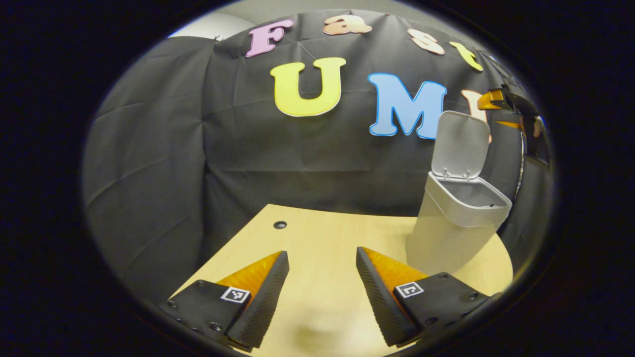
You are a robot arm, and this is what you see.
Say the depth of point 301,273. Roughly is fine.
It's 41 cm away.
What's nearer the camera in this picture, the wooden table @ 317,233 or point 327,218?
That would be the wooden table @ 317,233.
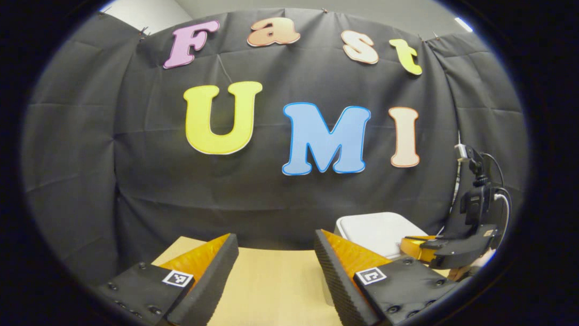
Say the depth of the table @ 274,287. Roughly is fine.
It's 45 cm away.
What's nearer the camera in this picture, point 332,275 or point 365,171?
That would be point 332,275.
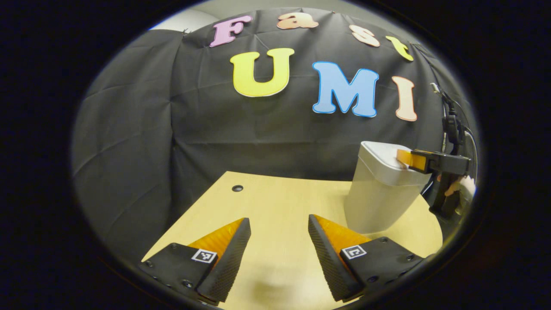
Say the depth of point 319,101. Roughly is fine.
It's 62 cm away.
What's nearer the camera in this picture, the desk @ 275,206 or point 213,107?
That would be the desk @ 275,206.
